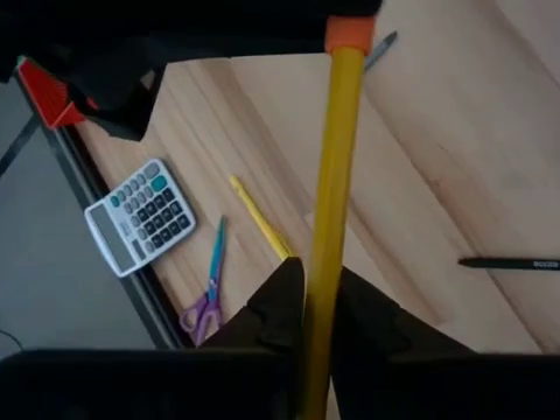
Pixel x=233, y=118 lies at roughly 47 cm from the camera.
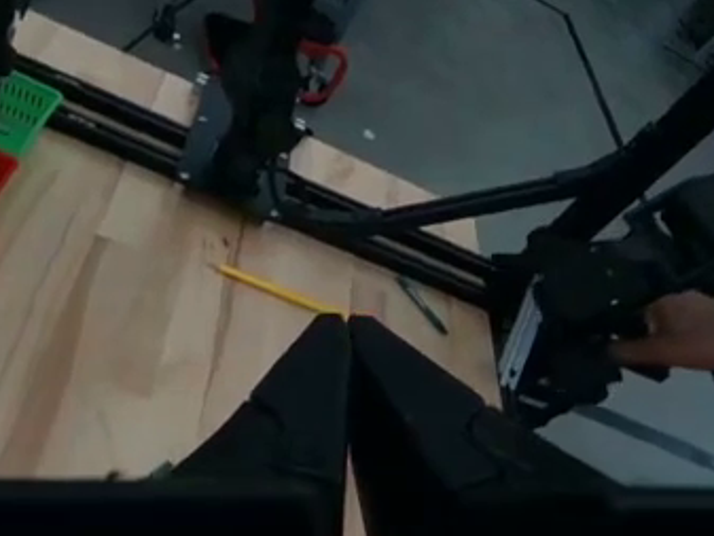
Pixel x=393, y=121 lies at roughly 282 cm from the camera.
